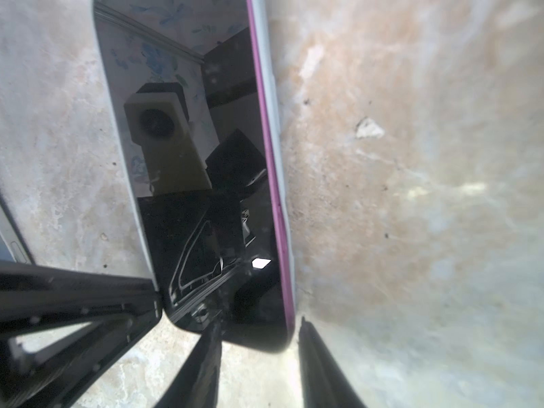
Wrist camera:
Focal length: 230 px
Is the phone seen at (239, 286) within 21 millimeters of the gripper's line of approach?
Yep
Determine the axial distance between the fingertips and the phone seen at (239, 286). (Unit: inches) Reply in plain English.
Only counting the approach direction, the phone seen at (239, 286) is forward of the fingertip plane by 0.8 inches.
